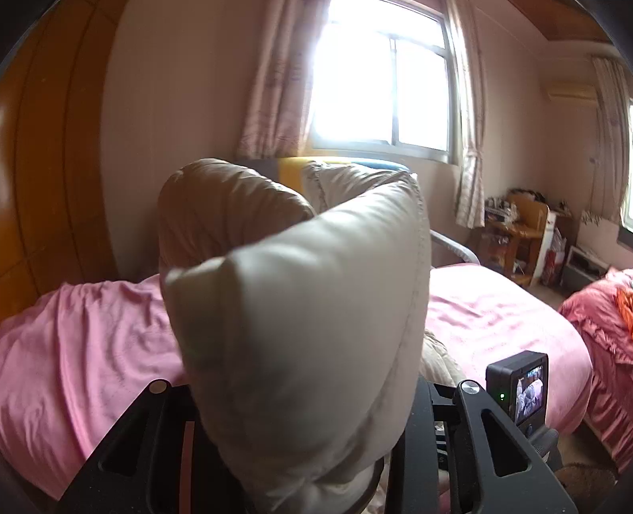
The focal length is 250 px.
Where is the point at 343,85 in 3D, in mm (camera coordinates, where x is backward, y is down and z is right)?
(-1332, -1142, 180)

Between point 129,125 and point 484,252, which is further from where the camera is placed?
point 484,252

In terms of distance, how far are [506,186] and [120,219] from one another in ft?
10.65

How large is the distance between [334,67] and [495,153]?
156.4cm

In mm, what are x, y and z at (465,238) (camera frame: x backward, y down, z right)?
(-1847, -165, 1298)

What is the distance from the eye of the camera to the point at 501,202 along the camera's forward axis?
1.76 metres

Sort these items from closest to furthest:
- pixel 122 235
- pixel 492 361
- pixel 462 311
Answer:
pixel 492 361 < pixel 462 311 < pixel 122 235

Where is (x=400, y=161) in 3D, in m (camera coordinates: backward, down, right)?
(-1.579, -0.679, 0.598)

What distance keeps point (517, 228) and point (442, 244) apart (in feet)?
3.31

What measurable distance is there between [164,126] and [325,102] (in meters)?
1.04

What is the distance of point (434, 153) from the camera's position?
5.357ft

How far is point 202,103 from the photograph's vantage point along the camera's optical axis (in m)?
1.14

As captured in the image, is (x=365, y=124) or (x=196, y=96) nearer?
(x=196, y=96)

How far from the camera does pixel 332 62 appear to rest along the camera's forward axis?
1.22 metres

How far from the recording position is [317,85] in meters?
1.23

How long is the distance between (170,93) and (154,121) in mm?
205

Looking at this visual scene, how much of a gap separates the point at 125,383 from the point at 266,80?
1.44 meters

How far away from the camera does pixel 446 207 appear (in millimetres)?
1718

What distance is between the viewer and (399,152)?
5.197 feet

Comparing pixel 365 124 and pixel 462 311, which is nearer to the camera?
pixel 462 311

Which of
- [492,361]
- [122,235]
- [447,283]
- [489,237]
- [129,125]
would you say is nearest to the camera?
[492,361]

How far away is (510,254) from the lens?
4.950 ft

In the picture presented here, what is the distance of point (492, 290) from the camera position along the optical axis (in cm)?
59.5
